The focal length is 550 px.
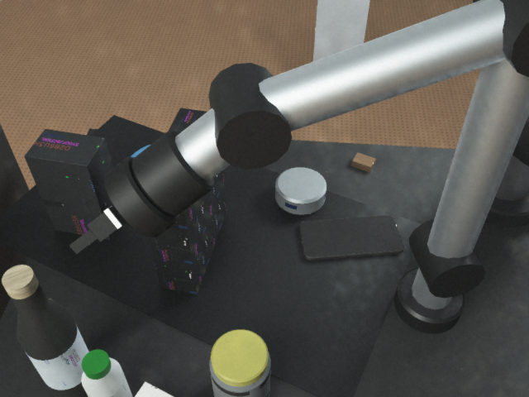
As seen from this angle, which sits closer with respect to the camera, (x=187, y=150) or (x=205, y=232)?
(x=187, y=150)

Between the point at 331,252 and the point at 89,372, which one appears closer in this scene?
the point at 89,372

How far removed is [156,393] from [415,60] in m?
0.479

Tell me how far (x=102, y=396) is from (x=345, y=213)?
0.472 meters

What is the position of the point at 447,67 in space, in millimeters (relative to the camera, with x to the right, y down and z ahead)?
(155, -111, 468)

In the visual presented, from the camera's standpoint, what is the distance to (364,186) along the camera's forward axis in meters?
0.960

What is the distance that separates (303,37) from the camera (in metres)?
2.810

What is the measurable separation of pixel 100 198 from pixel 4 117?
1.803 meters

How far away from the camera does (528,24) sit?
1.390 ft

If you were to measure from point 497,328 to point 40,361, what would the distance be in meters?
0.594

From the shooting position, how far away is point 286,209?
2.982 feet

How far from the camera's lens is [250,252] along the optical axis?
0.858 m

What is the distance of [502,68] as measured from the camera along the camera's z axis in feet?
1.571

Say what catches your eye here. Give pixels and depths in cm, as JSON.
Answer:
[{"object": "bottle", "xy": [47, 333], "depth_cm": 58.9}, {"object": "box", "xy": [70, 178], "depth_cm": 78.4}]

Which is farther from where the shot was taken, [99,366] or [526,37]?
[99,366]

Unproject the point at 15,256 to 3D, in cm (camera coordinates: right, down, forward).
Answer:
(-53.4, 12.5, 118.2)

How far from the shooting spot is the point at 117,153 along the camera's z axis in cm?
101.5

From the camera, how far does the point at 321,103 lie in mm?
494
